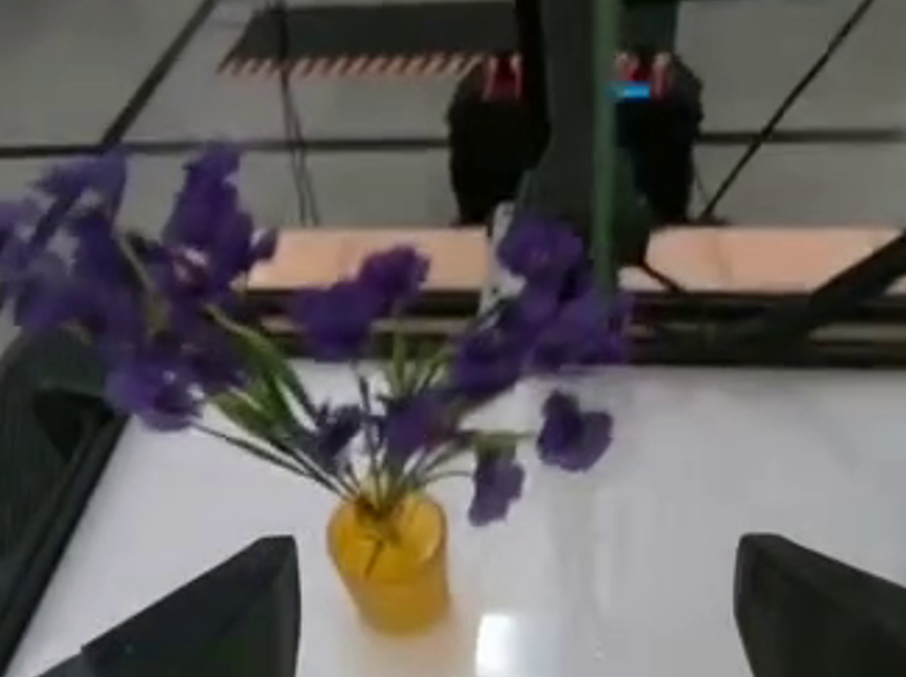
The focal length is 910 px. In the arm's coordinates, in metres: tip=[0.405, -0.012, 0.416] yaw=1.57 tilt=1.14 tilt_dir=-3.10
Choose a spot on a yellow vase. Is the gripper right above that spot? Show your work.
Yellow vase: at (386, 553)
Where the gripper would land: below the image
Error right in the image ≈ -0.069 m
Error up in the image ≈ 0.262 m
Image right, in the arm's axes = (cos(yaw), sin(yaw)) = (cos(1.57), sin(1.57)) = (0.001, 1.000)
Image up, in the arm's axes = (-sin(yaw), cos(yaw)) = (-1.000, 0.001)
Move = error right * image right + error up * image up = -0.069 * (0.001, 1.000) + 0.262 * (-1.000, 0.001) = (-0.262, -0.069) m
New position = tip + move = (0.405, -0.012) + (-0.262, -0.069) = (0.143, -0.081) m
Length of the move = sqrt((-0.262)^2 + (-0.069)^2) = 0.271 m
Lined up (within 0.02 m)? 0.271 >= 0.02, so no
